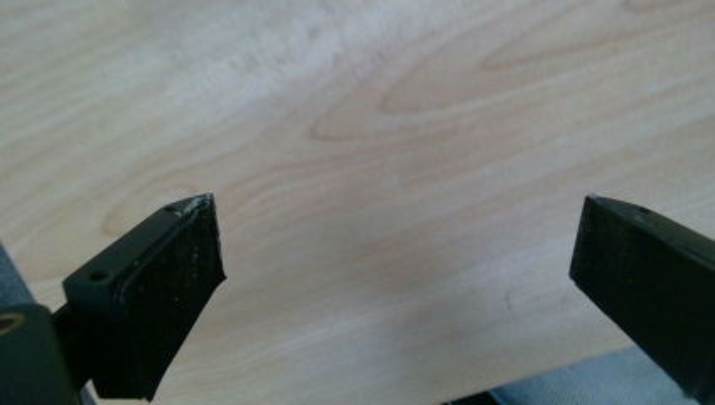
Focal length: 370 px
Prompt: What depth does the camera see the spot at pixel (122, 331) at? [centimeters]
Response: Depth: 5.9 centimetres.

Prompt: What depth does the camera see the spot at pixel (257, 110) at? [centimeters]
Response: Depth: 13.9 centimetres.

Prompt: What depth does the camera see the spot at pixel (596, 71) at? [centimeters]
Response: Depth: 12.8 centimetres.

Prompt: What depth does the camera see the spot at pixel (439, 270) at? [centimeters]
Response: Depth: 14.7 centimetres.

Prompt: What depth does the camera see the spot at pixel (354, 230) at? [centimeters]
Response: Depth: 14.6 centimetres.

Prompt: What depth does the camera see the spot at pixel (422, 314) at? [centimeters]
Response: Depth: 15.1 centimetres.

Prompt: dist the spot at pixel (257, 110) to the spot at pixel (439, 270)? [centimeters]
Response: ~9.4 centimetres

